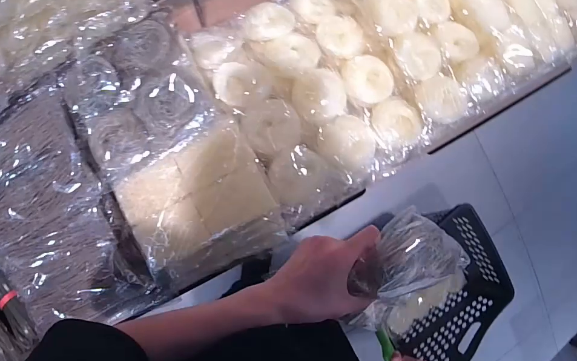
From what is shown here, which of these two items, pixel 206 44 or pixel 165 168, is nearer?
pixel 165 168

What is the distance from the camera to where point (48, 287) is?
0.519 metres

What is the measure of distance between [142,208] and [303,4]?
469 millimetres

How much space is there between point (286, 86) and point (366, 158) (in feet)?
0.606

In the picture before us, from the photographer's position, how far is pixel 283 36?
0.642 meters

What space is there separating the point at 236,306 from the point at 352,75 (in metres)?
0.462

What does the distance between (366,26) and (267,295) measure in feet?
1.733

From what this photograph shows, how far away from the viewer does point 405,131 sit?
2.082 feet

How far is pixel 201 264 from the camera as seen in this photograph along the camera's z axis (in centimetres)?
63.2

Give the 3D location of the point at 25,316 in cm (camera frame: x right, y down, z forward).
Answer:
(-48.5, 24.3, 52.6)

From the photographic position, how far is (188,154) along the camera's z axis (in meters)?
0.581

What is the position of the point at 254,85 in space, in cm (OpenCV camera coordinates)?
(-5.8, -16.2, 62.1)

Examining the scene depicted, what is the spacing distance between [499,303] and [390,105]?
82.7cm

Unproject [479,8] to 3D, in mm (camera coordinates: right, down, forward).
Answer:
(387, -353, 627)

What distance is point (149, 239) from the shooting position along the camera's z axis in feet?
1.824

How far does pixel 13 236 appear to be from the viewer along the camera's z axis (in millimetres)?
484

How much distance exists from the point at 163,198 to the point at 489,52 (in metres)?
0.658

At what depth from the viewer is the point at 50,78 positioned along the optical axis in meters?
0.522

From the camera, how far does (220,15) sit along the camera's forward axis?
28.84 inches
